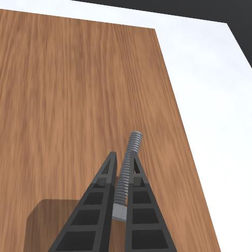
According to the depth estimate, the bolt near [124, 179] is 16.2 cm from the camera.
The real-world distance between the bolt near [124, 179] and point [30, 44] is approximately 19.2 cm.
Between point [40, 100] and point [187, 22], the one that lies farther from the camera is point [187, 22].
